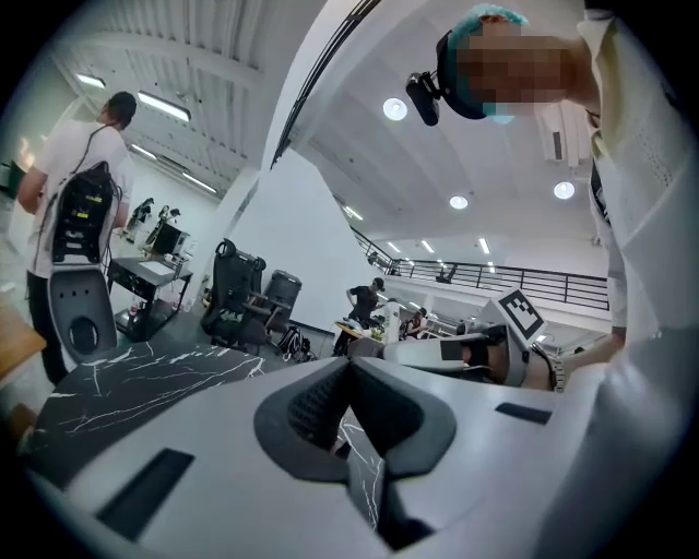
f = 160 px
Query: In this picture, how far from the camera is the spot at 398,226 (m)? Roughly is fine.
Result: 7.4
Query: In this picture, how far from the camera is the spot at 415,222 (m)? Roughly is fine.
Result: 6.9
Query: In this picture, how far from the camera is the spot at 474,304 (m)? Roughly is fine.
Result: 4.5
Query: In this picture, how far from the camera is the spot at 217,365 (m)? Roughly is fine.
Result: 0.4
